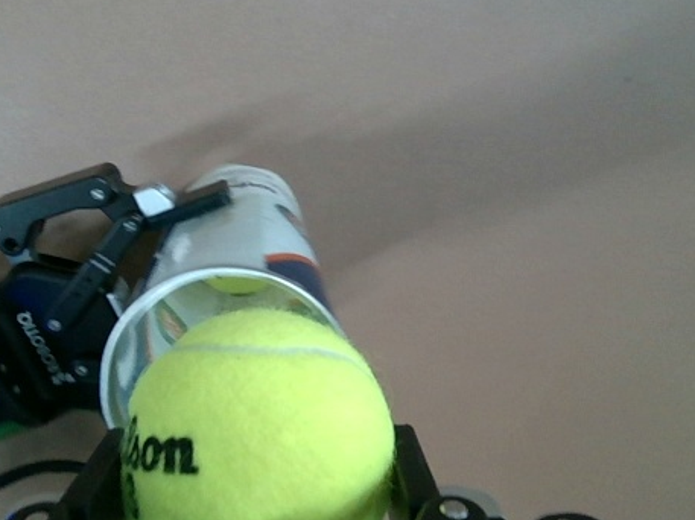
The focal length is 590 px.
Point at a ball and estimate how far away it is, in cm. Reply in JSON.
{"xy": [257, 456], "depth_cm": 12.0}
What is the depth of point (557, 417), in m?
0.43
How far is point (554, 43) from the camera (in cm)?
35.9
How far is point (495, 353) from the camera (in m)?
0.41
